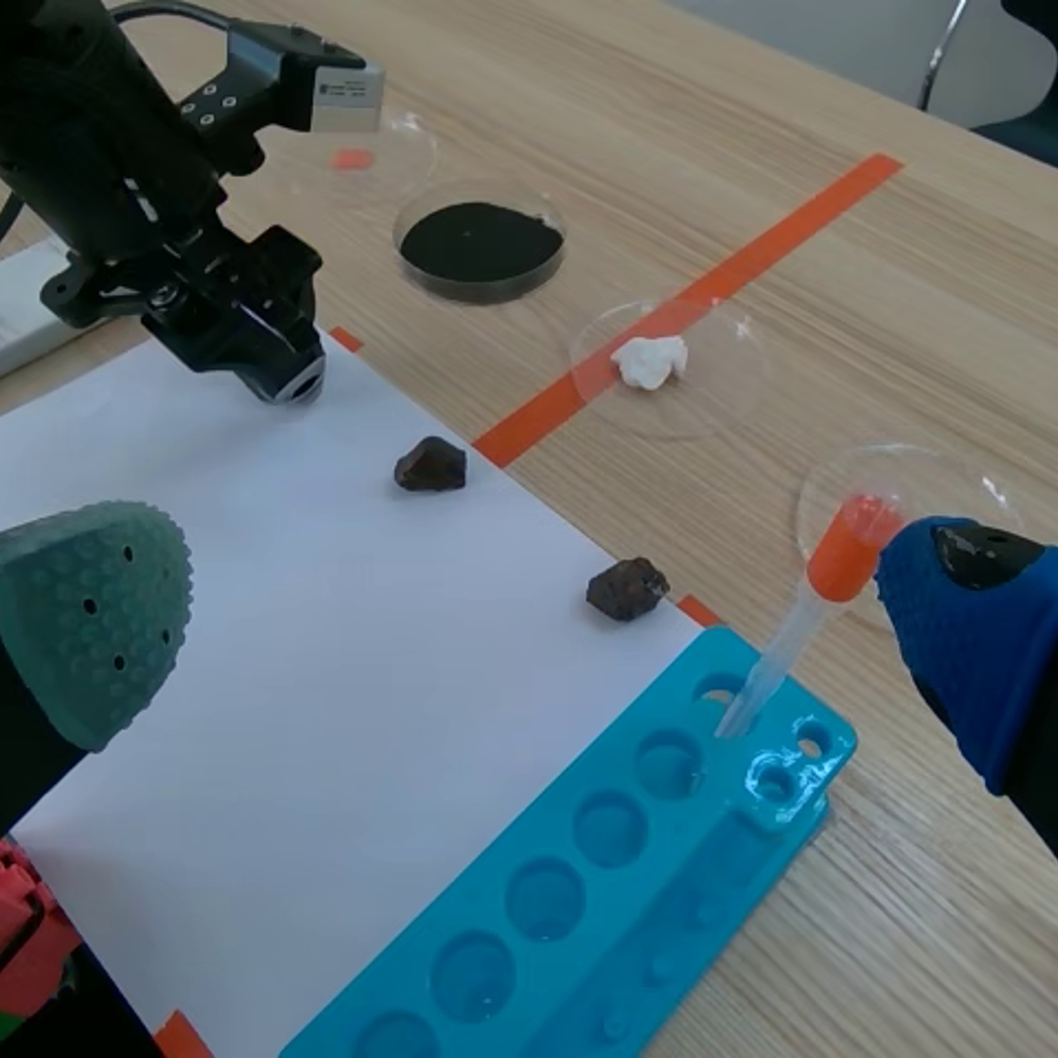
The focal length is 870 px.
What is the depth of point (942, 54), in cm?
92.8
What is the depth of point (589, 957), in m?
0.232
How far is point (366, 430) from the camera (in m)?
0.375
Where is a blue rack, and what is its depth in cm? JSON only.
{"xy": [624, 884], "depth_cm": 24.9}
